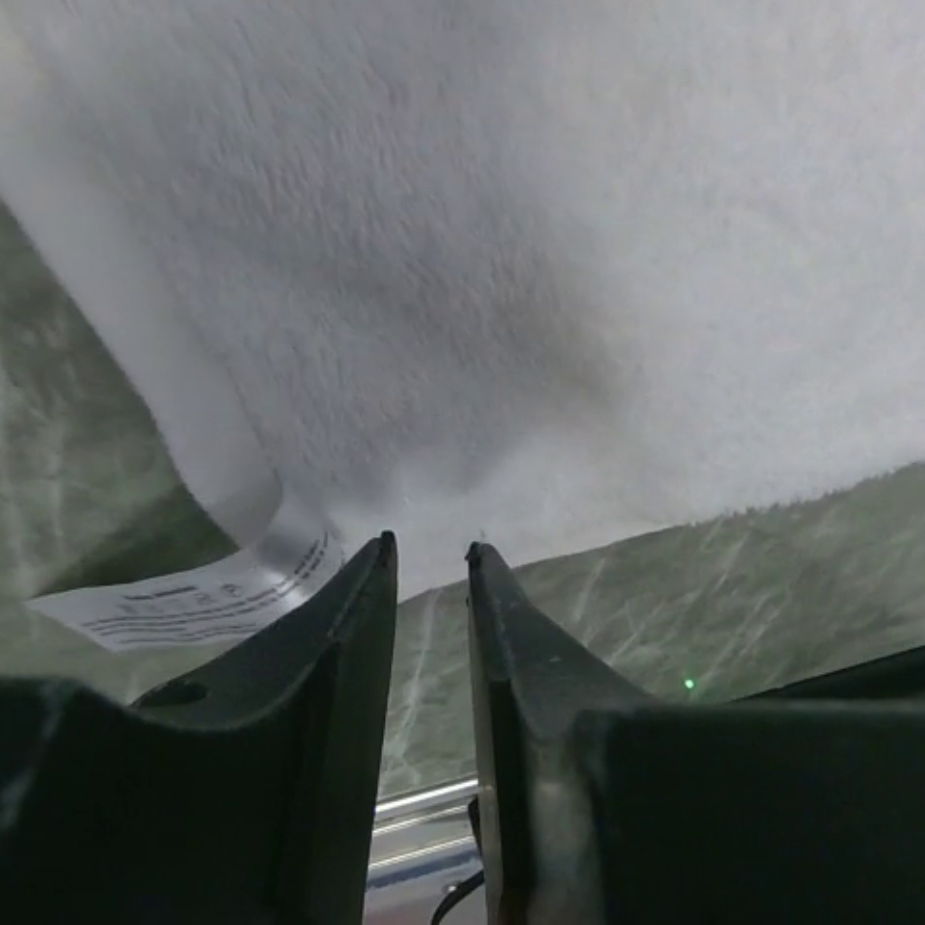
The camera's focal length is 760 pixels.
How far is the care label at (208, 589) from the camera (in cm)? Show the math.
Real size ≈ 6.6 cm
Opposite edges: (88, 638), (335, 539)
Size in pixels = √((335 - 88)² + (638 - 539)²) = 266 px
Distance = focal length × real size / size in pixels = 760 × 6.6 / 266 = 18.9 cm
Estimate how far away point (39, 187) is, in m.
0.12
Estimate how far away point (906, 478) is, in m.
0.21
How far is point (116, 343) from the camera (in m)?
0.14
